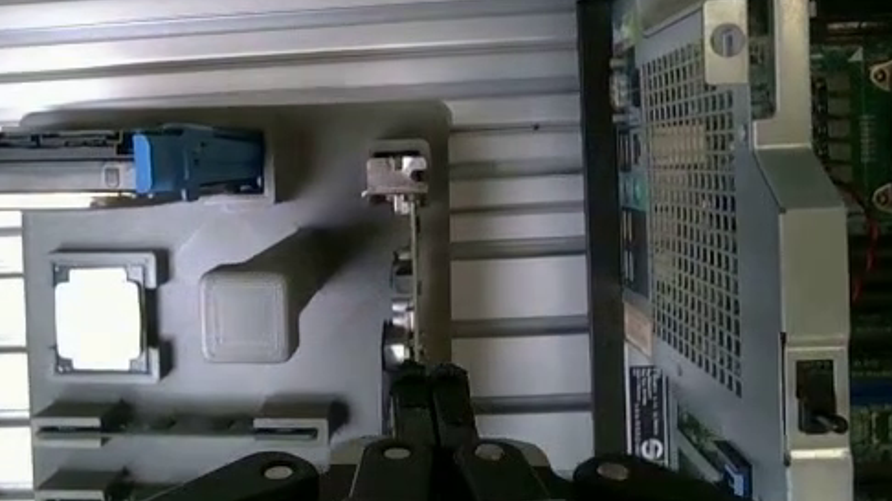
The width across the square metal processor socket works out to 4.7 cm.
